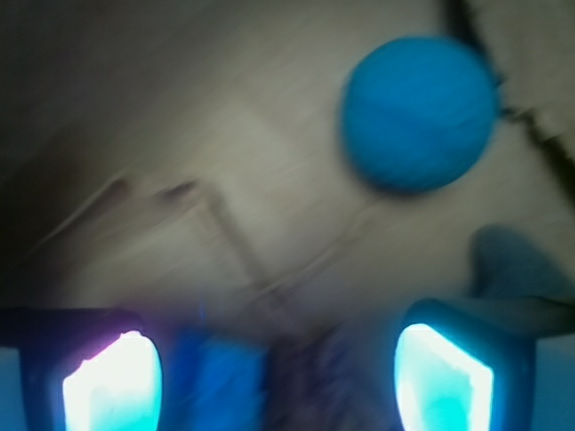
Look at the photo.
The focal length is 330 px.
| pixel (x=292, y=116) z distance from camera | 11.2cm |
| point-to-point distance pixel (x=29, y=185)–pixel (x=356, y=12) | 12.4cm |
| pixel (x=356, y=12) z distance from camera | 11.4cm |
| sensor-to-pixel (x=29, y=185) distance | 9.5cm |
